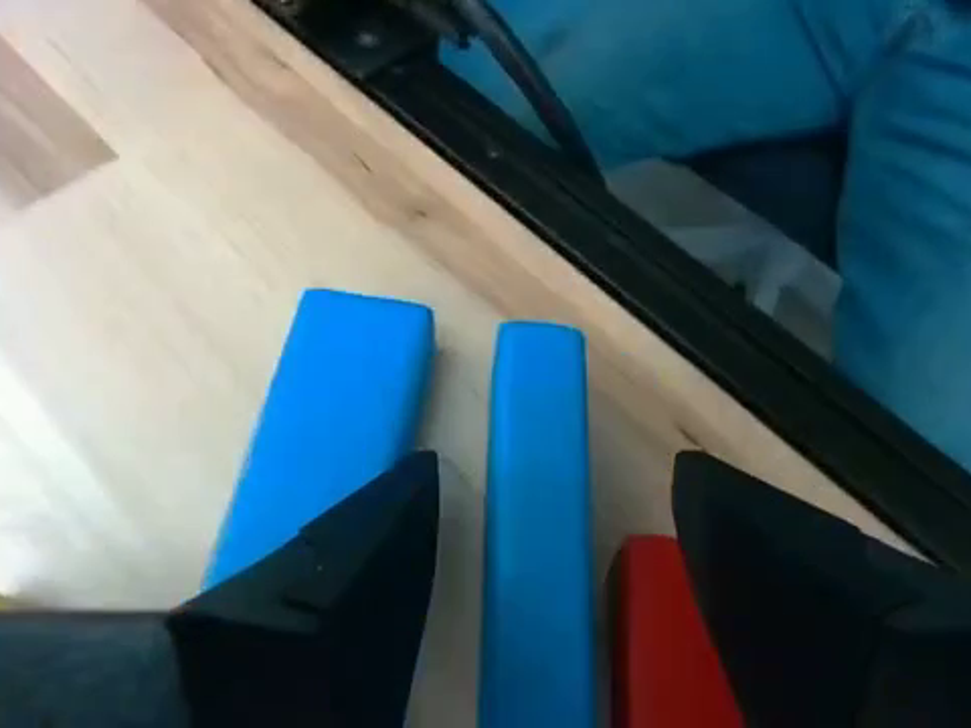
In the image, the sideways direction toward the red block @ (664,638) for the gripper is right.
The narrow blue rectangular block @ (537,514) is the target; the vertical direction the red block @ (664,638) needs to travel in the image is up.
